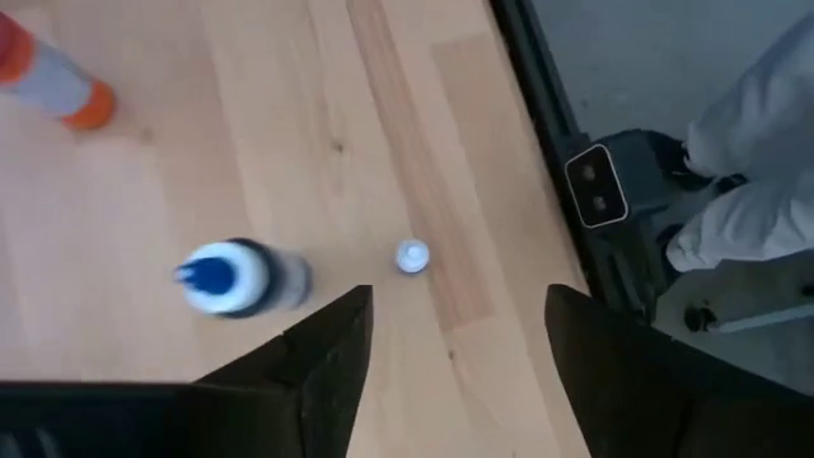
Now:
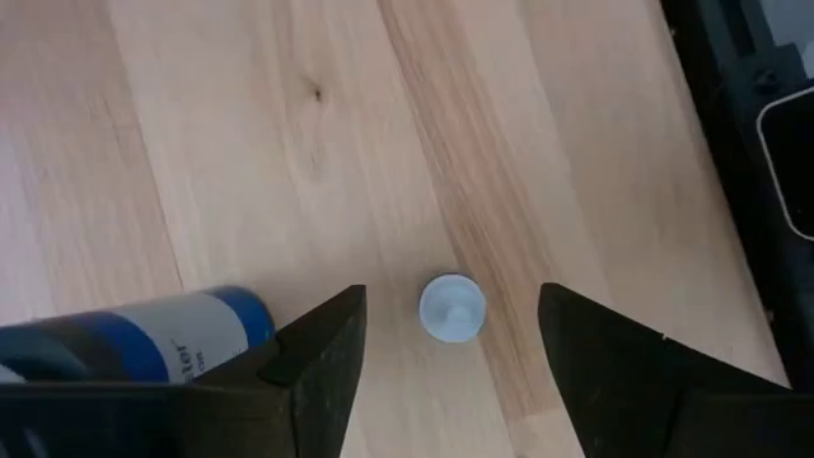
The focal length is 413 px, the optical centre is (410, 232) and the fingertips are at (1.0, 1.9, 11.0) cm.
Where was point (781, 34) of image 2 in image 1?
[584, 128]
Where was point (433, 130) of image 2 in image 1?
[404, 170]
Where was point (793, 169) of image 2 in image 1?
[581, 191]
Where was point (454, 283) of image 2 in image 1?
[413, 243]
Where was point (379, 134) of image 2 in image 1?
[374, 172]
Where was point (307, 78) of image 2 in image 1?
[334, 140]
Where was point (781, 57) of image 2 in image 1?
[581, 138]
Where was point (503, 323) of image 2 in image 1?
[440, 272]
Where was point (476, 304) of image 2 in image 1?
[424, 253]
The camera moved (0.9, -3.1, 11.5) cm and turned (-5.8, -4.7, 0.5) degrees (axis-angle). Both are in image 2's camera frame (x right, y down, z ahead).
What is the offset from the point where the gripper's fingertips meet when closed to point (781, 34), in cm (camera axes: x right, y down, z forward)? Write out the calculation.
Same point in image 1: (584, 128)
Lens distortion: small
Without the rotation = (584, 128) rotated by (5.8, 4.7, -0.5) degrees = (631, 75)
Disparity in x = 631 - 781 = -150 px
Pixels from centre = 631 - 410 = 221 px
Depth = (focal length * move right - pixels from centre * move ahead) / disparity = (413 * 0.9 - 221 * 11.5) / (-150) = (371.7 - 2541.5) / (-150) = -2169.8 / (-150) = 14.5 cm
Right of the camera: about 13.2 cm
Down from the camera: about -7.0 cm
Offset = (right, down, depth) - fingertips = (13.2, -7.0, 14.5) - (1.0, 1.9, 11.0) = (12.2, -8.9, 3.5) cm
Between the fingers? no
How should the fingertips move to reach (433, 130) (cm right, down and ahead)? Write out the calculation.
Same point in image 1: (404, 170)
Lens distortion: small
Without the rotation = (404, 170) rotated by (5.8, 4.7, -0.5) degrees = (437, 126)
Disparity in x = 437 - 433 = 4 px, too small to triangulate
Depth: about 14.7 cm
Right of the camera = (x - centre x) * depth / focal length = (433 - 410) * 14.7 / 413 = 0.8 cm
Down from the camera = (y - centre y) * depth / focal length = (130 - 232) * 14.7 / 413 = -3.6 cm
Offset = (right, down, depth) - fingertips = (0.8, -3.6, 14.7) - (1.0, 1.9, 11.0) = (-0.2, -5.5, 3.7) cm
Between the fingers? no
